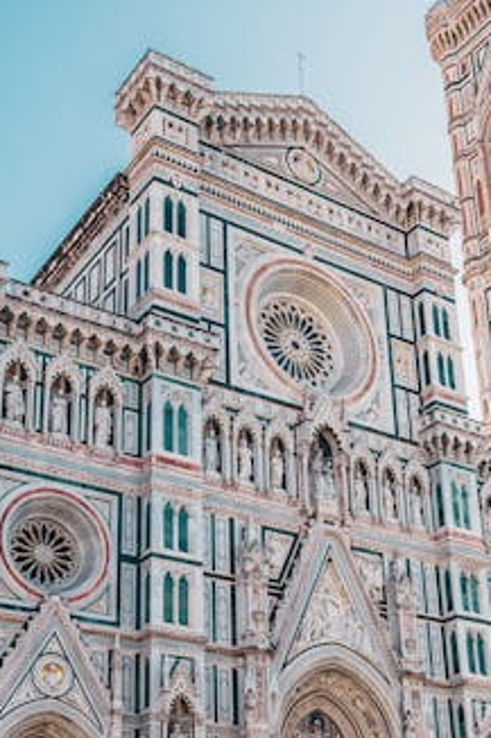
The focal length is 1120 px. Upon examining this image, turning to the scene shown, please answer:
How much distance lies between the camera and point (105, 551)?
2584cm

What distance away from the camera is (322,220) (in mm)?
35209

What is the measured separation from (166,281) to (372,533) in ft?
29.1

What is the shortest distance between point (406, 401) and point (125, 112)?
38.5 ft

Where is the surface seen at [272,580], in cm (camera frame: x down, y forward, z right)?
(540, 2816, 69)

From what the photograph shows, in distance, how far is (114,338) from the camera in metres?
28.5

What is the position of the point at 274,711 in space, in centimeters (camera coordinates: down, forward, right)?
(825, 2609, 70)

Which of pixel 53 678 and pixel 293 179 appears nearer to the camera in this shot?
pixel 53 678

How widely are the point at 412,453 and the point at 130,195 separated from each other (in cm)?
1101

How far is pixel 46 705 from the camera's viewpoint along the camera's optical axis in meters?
23.0

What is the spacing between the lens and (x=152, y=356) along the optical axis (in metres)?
28.6

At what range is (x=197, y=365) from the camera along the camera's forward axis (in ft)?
95.9

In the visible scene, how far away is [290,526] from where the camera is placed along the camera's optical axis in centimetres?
2945

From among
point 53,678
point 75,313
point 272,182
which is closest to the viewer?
point 53,678

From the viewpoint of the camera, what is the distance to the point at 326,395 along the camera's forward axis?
32352 mm

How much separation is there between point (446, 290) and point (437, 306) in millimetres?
782

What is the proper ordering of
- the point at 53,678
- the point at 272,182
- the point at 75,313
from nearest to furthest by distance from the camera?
the point at 53,678
the point at 75,313
the point at 272,182

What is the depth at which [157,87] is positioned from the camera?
32.7 metres

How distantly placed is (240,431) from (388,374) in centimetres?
641

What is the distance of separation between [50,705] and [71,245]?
16607 millimetres

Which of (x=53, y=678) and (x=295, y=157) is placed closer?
(x=53, y=678)

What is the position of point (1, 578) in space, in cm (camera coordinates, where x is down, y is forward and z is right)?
(457, 2418, -535)
